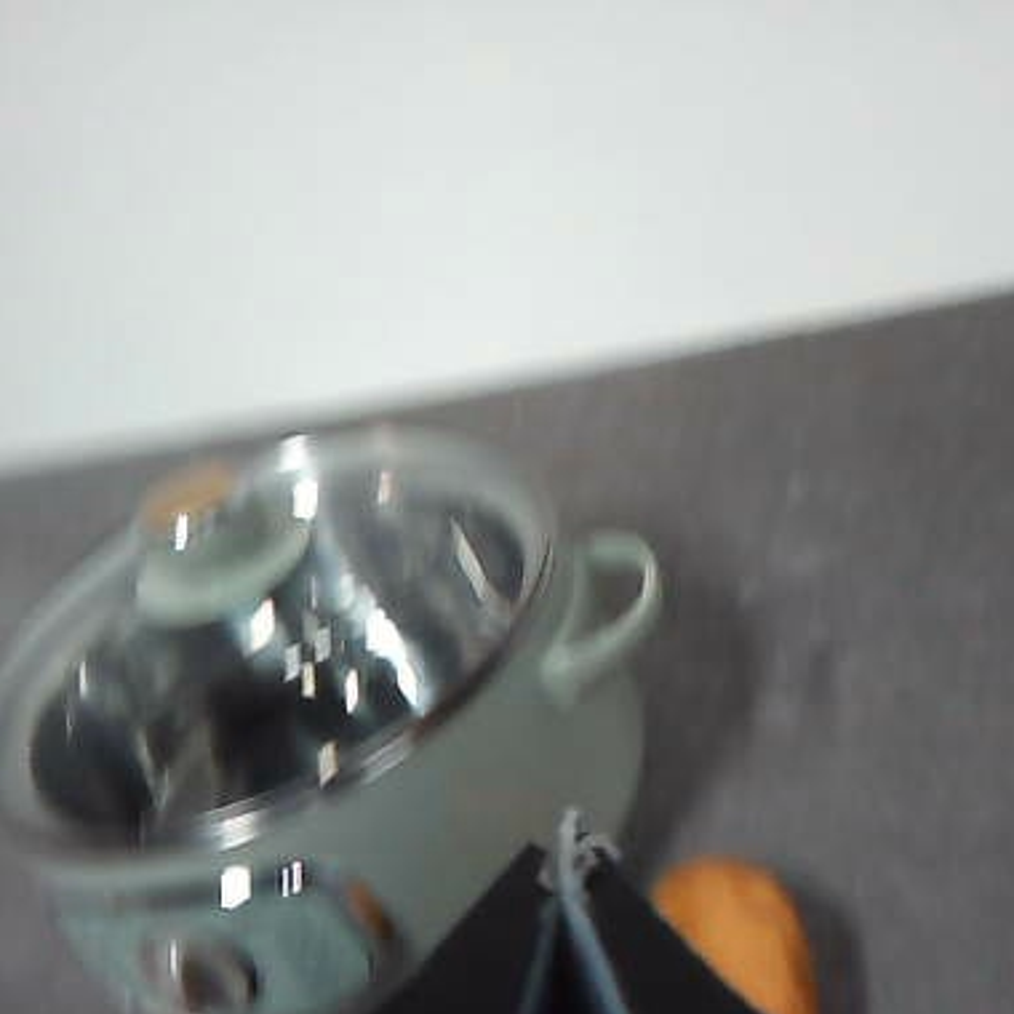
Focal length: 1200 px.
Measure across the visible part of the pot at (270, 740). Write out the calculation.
Physical size ≈ 21.2 cm
Opposite edges: (49, 888), (562, 537)
Size in pixels = √((562 - 49)² + (888 - 537)²) = 622 px
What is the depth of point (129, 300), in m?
0.88
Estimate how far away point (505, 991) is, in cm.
9.4
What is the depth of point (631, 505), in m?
0.69
